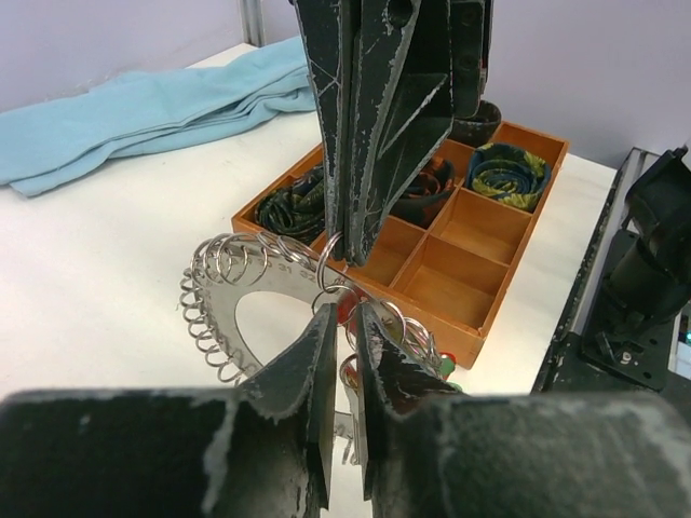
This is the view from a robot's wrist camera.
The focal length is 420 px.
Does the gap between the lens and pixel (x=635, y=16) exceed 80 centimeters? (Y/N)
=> N
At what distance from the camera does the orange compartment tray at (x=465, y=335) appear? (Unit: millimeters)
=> Close to 335 millimeters.
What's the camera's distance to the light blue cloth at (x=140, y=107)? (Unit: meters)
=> Somewhere near 0.565 meters.
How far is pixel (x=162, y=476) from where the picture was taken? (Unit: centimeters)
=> Around 3.0 centimeters.
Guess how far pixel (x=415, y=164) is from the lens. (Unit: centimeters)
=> I'd estimate 16.9 centimeters.
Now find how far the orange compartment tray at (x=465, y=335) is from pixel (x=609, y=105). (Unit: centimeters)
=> Approximately 46.8 centimeters.
